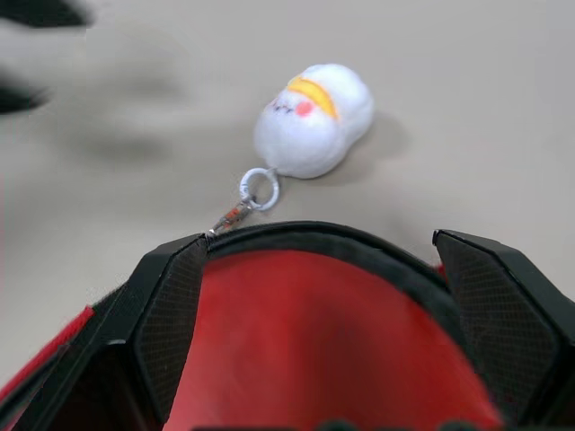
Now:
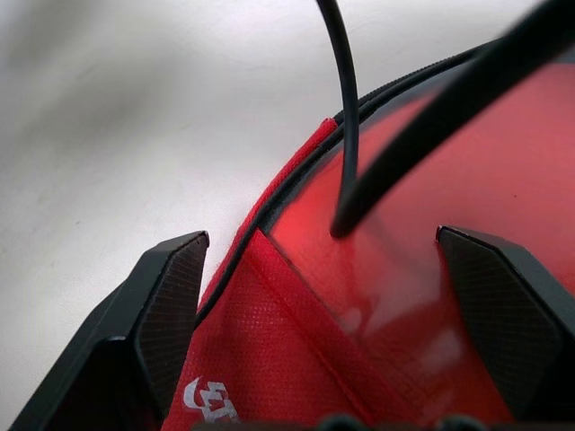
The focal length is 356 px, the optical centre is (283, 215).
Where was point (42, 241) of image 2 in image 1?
out of view
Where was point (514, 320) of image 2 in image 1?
on the gripper
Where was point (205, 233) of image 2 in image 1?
moved
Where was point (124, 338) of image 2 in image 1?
on the gripper
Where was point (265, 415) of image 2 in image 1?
out of view
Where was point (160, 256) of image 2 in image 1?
on the gripper
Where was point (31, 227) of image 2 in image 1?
out of view
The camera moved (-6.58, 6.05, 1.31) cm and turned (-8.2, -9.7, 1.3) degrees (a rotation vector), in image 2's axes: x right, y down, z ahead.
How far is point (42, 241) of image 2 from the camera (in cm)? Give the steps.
In image 1: out of view, so can't triangulate
Depth ~ 15.6 cm
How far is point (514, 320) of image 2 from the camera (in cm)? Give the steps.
In image 1: it moves with the camera, so can't triangulate
Depth ~ 7.0 cm
